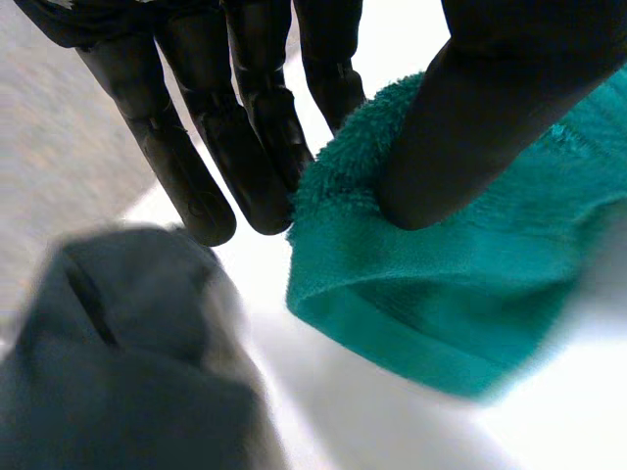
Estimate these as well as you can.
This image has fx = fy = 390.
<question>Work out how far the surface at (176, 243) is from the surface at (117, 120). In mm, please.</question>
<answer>424 millimetres.</answer>
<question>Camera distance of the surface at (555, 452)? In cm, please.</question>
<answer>16.6 centimetres.</answer>
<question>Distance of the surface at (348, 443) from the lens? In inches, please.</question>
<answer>9.0 inches.</answer>
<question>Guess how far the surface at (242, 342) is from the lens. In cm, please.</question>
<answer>31.3 centimetres.</answer>
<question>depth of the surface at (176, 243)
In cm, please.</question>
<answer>26.8 centimetres.</answer>
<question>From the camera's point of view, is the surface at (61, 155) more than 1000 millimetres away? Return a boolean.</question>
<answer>False</answer>
